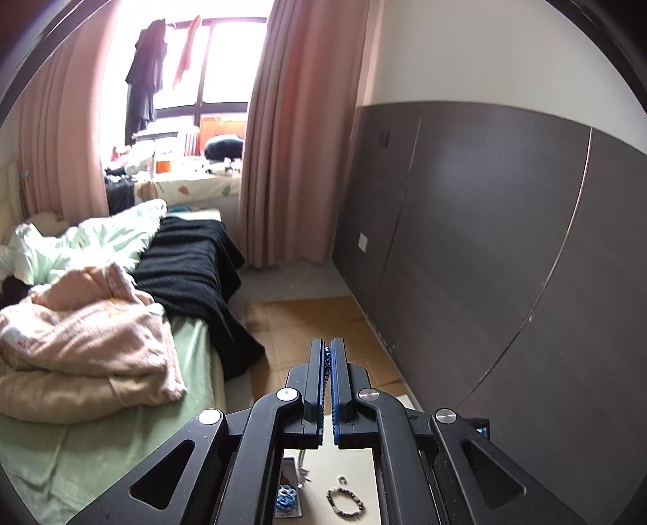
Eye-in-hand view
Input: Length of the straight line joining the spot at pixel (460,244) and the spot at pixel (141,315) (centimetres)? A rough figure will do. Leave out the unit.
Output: 97
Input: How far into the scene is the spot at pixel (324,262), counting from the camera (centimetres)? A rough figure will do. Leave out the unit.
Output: 188
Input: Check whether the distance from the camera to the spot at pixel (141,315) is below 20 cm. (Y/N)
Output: N
